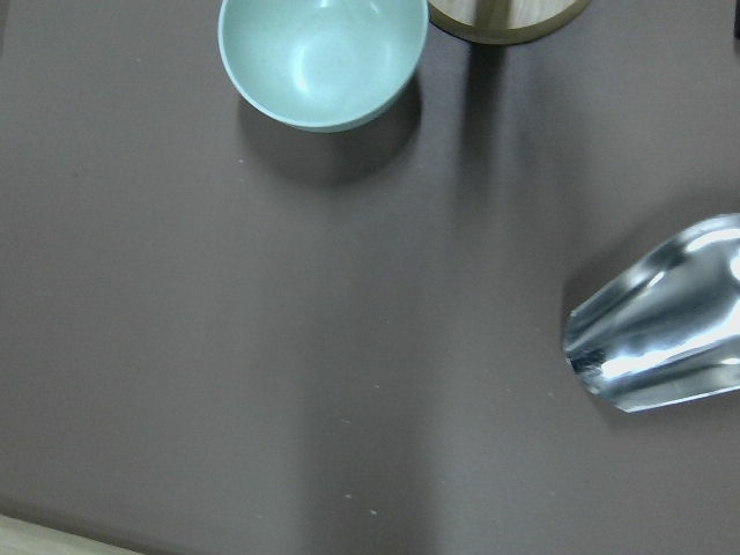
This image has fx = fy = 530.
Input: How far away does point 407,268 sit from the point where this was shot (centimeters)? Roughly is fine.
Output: 37
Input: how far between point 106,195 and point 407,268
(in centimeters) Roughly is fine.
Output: 23
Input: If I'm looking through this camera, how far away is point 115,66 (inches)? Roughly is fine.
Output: 16
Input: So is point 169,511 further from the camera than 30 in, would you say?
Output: no
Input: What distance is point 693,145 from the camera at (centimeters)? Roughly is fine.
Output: 36
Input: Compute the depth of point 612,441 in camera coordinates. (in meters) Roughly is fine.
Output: 0.35
